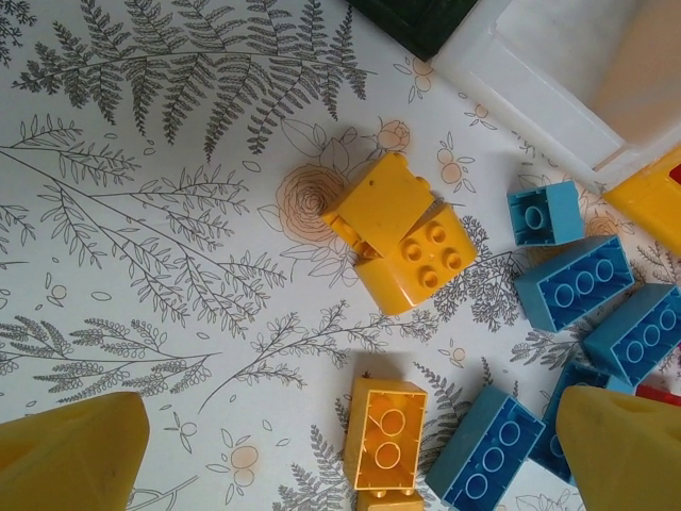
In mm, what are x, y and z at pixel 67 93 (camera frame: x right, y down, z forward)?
(-121, -71, 180)

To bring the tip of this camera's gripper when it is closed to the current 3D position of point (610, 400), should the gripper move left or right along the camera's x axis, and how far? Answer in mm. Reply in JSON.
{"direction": "right", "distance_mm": 50}

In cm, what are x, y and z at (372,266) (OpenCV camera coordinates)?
(1.4, 0.5, 20.6)

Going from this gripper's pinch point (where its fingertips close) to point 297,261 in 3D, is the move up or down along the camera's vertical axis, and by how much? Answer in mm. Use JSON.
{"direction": "up", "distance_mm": 32}

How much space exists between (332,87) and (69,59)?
0.392 feet

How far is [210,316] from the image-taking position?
19.7 cm

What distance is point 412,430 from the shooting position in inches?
8.05

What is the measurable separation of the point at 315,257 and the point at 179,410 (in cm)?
9.7

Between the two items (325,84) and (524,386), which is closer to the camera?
(325,84)

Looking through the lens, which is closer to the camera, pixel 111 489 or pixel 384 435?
pixel 111 489

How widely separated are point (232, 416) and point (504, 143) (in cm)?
21.2

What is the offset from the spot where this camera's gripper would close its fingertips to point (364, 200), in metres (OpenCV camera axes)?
(0.007, -0.059, 0.091)

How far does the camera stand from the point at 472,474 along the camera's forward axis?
21.2 centimetres

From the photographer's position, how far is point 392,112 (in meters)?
0.223

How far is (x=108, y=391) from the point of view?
18.4 centimetres

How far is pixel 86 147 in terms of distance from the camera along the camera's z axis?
18.2 centimetres

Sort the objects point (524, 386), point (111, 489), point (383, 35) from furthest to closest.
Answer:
point (524, 386) > point (383, 35) > point (111, 489)

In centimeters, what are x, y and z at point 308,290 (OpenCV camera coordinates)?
(-1.8, 1.7, 21.0)

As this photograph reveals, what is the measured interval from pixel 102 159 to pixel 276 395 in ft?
0.448

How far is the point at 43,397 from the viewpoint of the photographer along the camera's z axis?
17.7 centimetres

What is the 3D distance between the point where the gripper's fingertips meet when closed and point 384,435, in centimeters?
12.4

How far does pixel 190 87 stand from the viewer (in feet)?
0.637

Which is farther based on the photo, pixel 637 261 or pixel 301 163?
pixel 637 261

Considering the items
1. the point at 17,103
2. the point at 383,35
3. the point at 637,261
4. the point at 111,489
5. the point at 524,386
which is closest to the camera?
the point at 111,489

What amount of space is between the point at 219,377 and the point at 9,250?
0.105 m

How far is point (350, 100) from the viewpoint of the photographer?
0.217m

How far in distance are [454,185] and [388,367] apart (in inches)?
4.23
